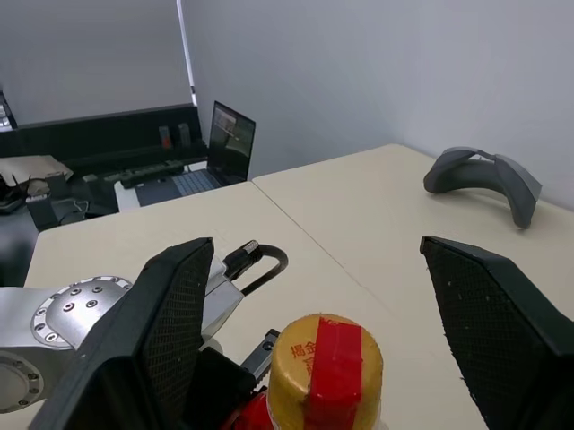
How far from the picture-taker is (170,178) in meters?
1.003

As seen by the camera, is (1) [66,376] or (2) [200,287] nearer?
(1) [66,376]

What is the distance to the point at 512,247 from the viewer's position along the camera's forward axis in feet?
1.633

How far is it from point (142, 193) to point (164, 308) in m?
0.951

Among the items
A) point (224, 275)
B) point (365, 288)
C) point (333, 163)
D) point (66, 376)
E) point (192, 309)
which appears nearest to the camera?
point (66, 376)

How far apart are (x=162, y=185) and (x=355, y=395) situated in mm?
959

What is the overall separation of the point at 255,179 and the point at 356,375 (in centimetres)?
69.6

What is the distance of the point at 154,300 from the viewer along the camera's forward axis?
66 mm

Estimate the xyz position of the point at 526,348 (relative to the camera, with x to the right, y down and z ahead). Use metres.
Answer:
(0.043, 0.023, 0.062)

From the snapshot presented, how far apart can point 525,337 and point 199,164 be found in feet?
3.580

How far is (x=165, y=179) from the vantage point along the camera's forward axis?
3.292 feet

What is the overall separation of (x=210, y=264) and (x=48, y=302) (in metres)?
0.163

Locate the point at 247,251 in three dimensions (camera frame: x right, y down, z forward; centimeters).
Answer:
(-2.3, 2.2, 22.2)

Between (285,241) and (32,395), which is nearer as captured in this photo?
(32,395)

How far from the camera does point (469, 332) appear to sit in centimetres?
8.0

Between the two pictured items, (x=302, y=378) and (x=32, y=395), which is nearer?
(x=302, y=378)

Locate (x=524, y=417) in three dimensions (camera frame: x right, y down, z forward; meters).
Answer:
(0.044, 0.037, 0.065)

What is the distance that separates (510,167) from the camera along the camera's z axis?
56.2cm

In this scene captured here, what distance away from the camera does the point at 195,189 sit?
953 mm

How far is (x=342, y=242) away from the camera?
0.542 m

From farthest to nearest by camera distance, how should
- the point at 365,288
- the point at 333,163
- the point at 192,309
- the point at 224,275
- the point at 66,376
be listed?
the point at 333,163, the point at 365,288, the point at 224,275, the point at 192,309, the point at 66,376

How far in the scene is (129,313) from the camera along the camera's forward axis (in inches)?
2.51

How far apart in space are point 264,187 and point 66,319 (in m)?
0.560
